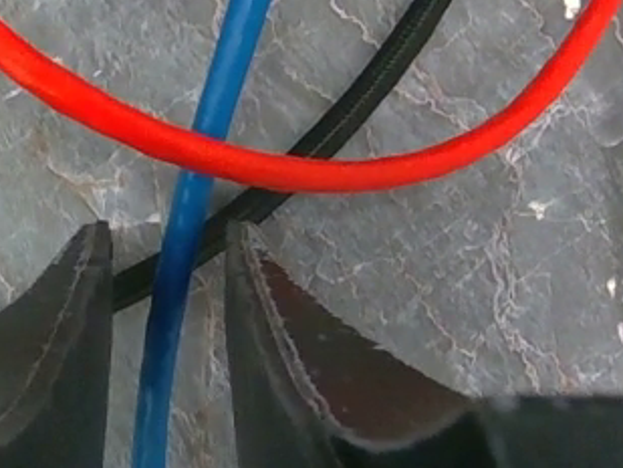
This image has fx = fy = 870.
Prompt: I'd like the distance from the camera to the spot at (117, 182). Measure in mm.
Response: roughly 162 mm

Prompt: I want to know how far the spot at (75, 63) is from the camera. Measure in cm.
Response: roughly 15.6 cm

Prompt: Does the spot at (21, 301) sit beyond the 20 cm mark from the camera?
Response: no

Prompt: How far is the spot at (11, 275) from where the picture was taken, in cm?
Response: roughly 15.7 cm

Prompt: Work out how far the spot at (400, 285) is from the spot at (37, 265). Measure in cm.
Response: roughly 7.5 cm

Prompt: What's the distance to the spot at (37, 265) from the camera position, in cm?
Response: roughly 15.9 cm

